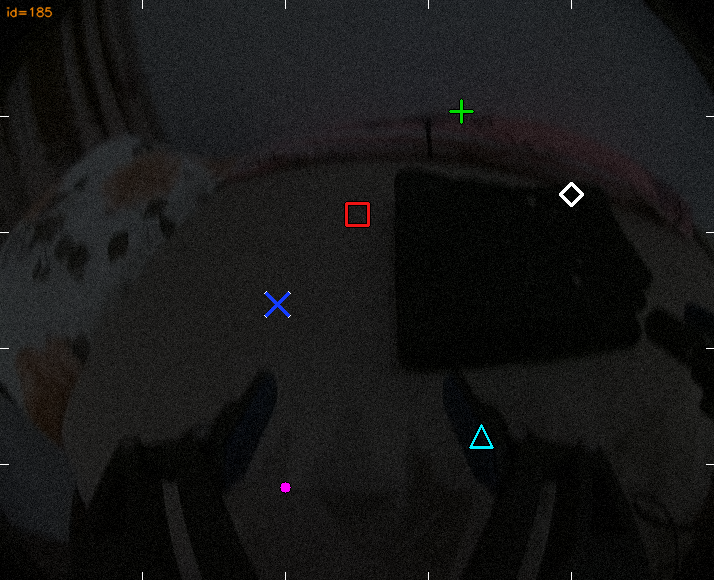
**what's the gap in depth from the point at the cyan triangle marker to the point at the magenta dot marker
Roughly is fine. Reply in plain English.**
That's about 8cm.

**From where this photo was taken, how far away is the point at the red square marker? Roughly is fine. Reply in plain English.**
Around 33cm.

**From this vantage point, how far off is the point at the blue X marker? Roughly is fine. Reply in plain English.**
Looks like 26cm.

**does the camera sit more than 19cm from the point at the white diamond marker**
yes

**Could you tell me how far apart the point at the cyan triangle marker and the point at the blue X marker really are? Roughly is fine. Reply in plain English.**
Approximately 22cm.

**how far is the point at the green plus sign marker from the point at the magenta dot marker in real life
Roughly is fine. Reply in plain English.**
Close to 66cm.

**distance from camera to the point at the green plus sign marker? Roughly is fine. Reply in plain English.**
44cm from the camera.

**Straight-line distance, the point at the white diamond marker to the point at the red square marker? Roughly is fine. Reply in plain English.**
~28cm

